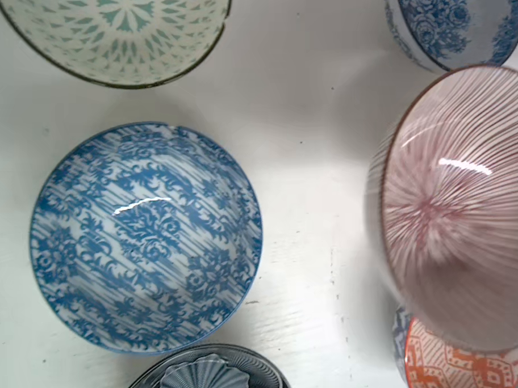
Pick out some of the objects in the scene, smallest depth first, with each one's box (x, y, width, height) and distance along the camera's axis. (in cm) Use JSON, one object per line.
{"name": "blue floral bowl", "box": [30, 123, 232, 231], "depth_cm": 24.9}
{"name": "blue floral bowl", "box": [392, 306, 20, 76], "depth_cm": 27.7}

